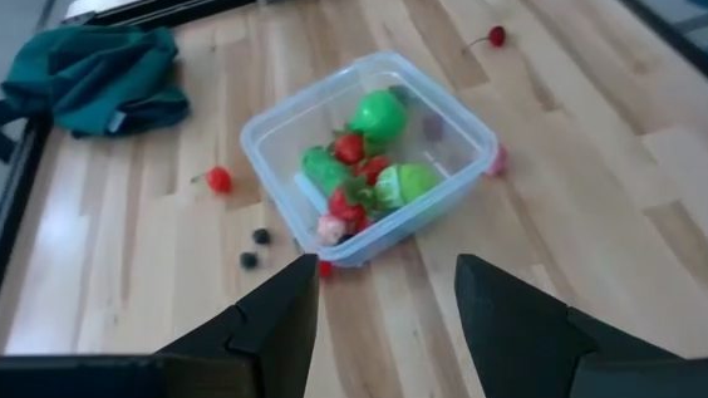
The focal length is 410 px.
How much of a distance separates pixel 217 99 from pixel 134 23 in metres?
0.229

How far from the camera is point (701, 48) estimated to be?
1.306ft

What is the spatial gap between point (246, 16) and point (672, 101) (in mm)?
527

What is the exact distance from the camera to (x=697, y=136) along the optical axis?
35.0 cm

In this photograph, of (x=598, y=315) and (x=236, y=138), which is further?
(x=236, y=138)

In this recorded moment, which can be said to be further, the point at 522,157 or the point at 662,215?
the point at 522,157

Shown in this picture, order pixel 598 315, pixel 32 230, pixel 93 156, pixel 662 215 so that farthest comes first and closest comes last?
pixel 93 156
pixel 32 230
pixel 662 215
pixel 598 315

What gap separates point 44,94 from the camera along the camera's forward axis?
0.501 m

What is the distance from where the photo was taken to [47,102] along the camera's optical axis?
50.4 cm

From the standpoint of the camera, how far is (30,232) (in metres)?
0.433

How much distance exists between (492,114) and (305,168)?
0.193 metres

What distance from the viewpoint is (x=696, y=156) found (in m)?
0.340

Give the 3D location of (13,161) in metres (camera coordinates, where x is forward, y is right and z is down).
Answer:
(0.477, -0.400, -0.044)

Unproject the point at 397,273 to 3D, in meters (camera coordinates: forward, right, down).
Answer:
(0.334, 0.036, 0.061)

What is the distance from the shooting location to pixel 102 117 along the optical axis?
466 mm

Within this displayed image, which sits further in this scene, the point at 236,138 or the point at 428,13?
the point at 428,13

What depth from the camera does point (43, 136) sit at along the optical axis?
0.510 metres

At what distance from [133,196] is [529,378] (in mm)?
453

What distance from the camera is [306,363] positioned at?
0.295 feet

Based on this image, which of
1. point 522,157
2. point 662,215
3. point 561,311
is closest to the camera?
point 561,311

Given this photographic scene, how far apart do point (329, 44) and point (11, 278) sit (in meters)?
0.429

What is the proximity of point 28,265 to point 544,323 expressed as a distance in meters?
0.500

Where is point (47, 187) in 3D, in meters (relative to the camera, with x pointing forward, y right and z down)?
(0.466, -0.352, -0.013)
